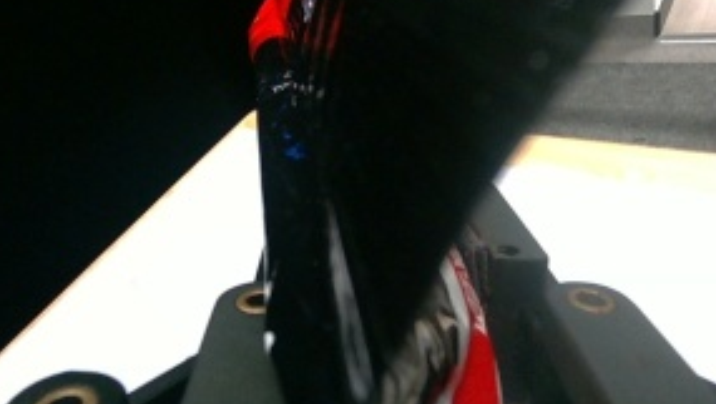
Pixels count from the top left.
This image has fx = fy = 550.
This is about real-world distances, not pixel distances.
Straight-line distance, point column 697, row 76 to point column 611, row 327: 62in.
Straight-line distance, point column 141, row 21 to point column 36, row 347: 39in.
Straight-line distance, point column 1, row 3 to point column 3, row 199: 15in.
The camera depth at point column 697, row 76 is 54in.
Between point column 611, row 327 and point column 1, row 3, the more distant from the lens is point column 1, row 3.
Of point column 702, row 244 and point column 3, row 199, the one with the larger depth is point column 3, row 199.
